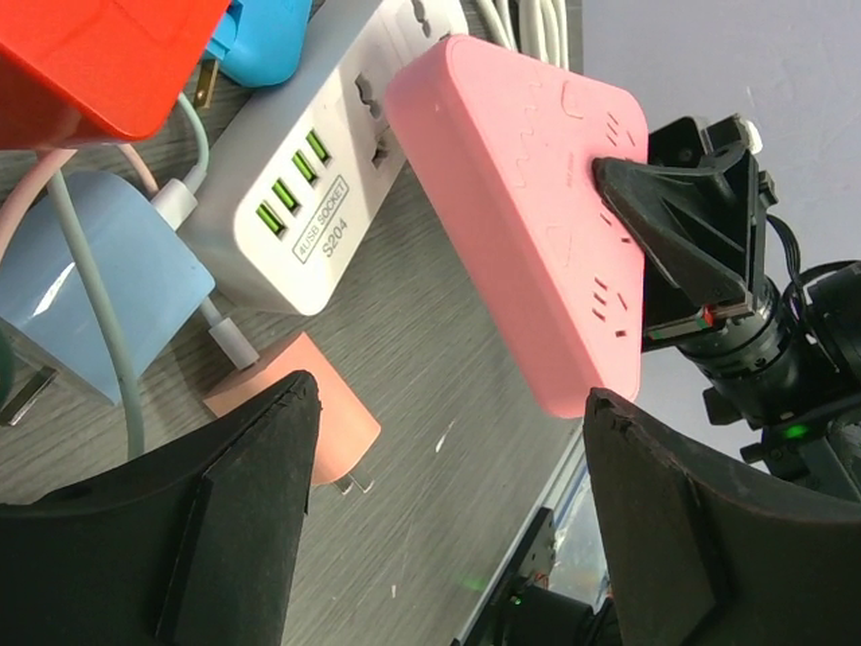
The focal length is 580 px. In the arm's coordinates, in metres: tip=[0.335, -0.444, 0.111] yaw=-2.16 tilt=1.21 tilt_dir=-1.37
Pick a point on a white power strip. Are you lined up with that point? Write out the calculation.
White power strip: pixel (308, 158)
Going straight down, the gripper lands at: (245, 365)
Offset right in the picture ≈ 0.018 m
Offset up in the picture ≈ 0.065 m
Picture right, in the arm's axes = (cos(yaw), sin(yaw)) = (cos(-2.16), sin(-2.16)) = (-0.556, -0.831)
Picture up, in the arm's axes = (-sin(yaw), cos(yaw)) = (0.831, -0.556)
Move = offset right · picture right + offset up · picture up = 0.018 · (-0.556, -0.831) + 0.065 · (0.831, -0.556) = (0.044, -0.051) m
Goal = tip + move = (0.335, -0.444) + (0.044, -0.051) = (0.379, -0.495) m
Length of the move = √(0.044² + (-0.051)²) = 0.067 m
Lined up (within 0.02 m)? 0.067 ≥ 0.02, so no
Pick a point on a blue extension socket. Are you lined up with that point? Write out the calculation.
Blue extension socket: pixel (158, 281)
Going straight down, the gripper lands at: (245, 365)
Offset right in the picture ≈ -0.032 m
Offset up in the picture ≈ 0.029 m
Picture right, in the arm's axes = (cos(yaw), sin(yaw)) = (cos(-2.16), sin(-2.16)) = (-0.556, -0.831)
Picture up, in the arm's axes = (-sin(yaw), cos(yaw)) = (0.831, -0.556)
Move = offset right · picture right + offset up · picture up = -0.032 · (-0.556, -0.831) + 0.029 · (0.831, -0.556) = (0.042, 0.010) m
Goal = tip + move = (0.335, -0.444) + (0.042, 0.010) = (0.377, -0.434) m
Length of the move = √(0.042² + 0.010²) = 0.043 m
Lined up (within 0.02 m)? 0.043 ≥ 0.02, so no
